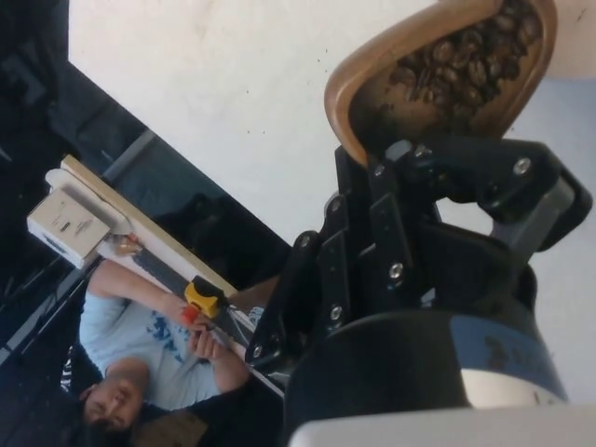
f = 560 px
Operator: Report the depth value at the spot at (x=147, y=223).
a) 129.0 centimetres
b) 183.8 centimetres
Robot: a
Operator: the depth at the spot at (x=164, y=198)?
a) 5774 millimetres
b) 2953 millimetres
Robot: b
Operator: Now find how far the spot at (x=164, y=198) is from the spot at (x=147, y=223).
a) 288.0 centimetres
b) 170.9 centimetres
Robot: b
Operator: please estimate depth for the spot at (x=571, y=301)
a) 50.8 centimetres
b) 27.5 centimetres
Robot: a
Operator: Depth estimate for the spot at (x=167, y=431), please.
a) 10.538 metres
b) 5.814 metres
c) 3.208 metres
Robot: c
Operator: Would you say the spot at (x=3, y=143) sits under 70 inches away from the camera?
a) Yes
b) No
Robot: b
